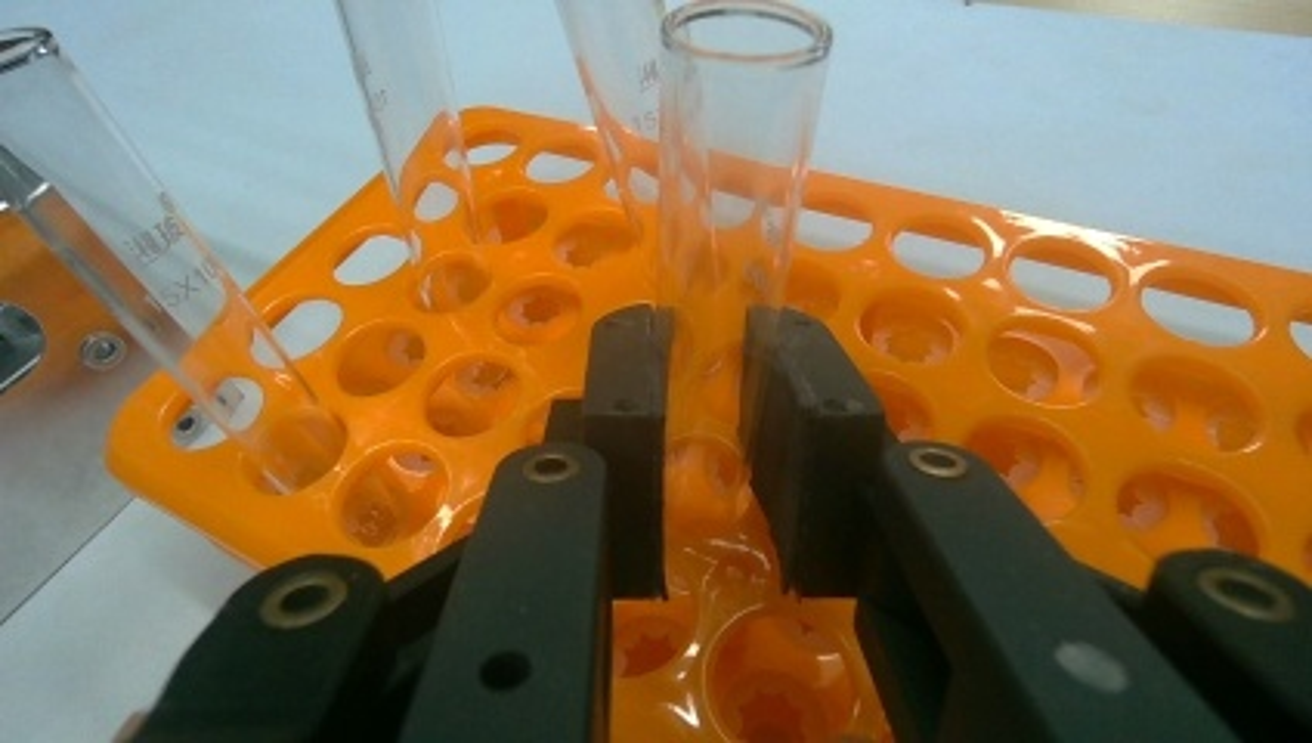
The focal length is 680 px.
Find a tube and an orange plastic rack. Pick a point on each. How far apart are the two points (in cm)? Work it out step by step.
Tube: at (78, 187), depth ≈ 8.0 cm
Orange plastic rack: at (1087, 351), depth ≈ 11.7 cm
Gap across the image ≈ 14.6 cm
Depth gap = 11.7 − 8.0 = 3.7 cm
Distance = √(gap across the image² + depth gap²) = √(14.6² + 3.7²) = 15.1 cm
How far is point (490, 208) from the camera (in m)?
0.158
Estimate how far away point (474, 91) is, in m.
0.288
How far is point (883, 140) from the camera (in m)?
0.238
